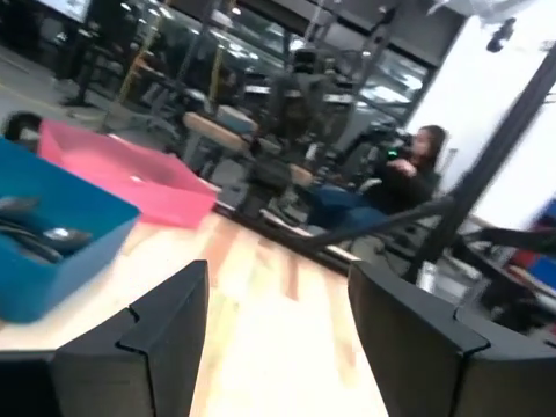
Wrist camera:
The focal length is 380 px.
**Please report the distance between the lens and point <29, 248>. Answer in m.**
0.361m

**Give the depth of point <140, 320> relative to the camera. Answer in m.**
0.067m

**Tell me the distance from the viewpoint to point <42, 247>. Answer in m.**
0.363m

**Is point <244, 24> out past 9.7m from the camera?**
nope

